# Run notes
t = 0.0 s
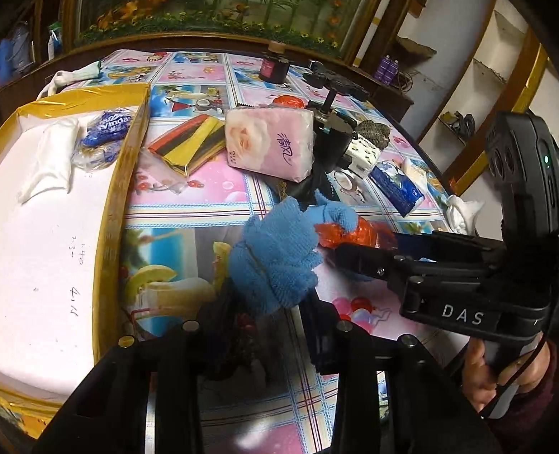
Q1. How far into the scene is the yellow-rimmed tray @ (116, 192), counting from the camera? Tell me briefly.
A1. That's 116 millimetres.

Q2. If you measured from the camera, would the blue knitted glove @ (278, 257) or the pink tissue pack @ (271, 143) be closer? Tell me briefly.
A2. Closer: the blue knitted glove

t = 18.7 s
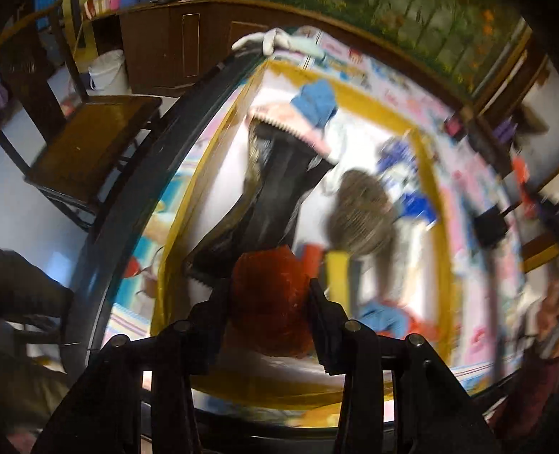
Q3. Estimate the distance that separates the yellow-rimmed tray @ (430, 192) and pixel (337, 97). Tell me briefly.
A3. They're about 166 millimetres apart.

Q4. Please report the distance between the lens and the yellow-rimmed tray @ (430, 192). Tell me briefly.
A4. That's 215 millimetres.

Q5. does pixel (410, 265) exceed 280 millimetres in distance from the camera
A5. No

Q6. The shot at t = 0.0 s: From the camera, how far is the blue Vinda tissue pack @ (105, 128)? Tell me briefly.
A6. Roughly 144 millimetres.

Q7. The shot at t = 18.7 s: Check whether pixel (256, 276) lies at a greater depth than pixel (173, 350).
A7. Yes

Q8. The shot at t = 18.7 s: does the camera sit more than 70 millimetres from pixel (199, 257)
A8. Yes

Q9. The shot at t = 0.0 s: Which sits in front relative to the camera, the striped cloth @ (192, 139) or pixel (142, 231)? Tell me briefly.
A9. Pixel (142, 231) sits closer.

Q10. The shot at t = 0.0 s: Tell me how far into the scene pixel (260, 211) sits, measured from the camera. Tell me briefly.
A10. It's 183 millimetres away.

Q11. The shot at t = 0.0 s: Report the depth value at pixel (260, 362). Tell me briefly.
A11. About 115 millimetres from the camera.

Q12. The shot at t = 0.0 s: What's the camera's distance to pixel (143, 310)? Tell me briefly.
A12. 110 millimetres or so.

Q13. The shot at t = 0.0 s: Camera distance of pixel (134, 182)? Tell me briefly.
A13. It's roughly 159 millimetres from the lens.

